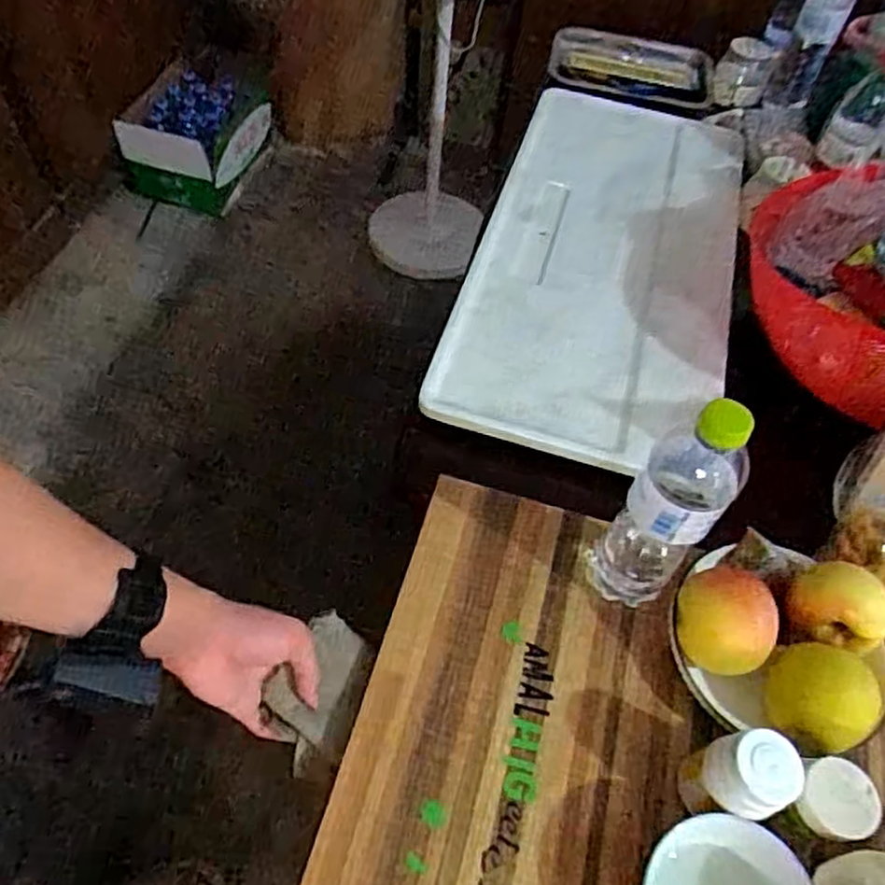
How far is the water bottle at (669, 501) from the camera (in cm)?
54.9
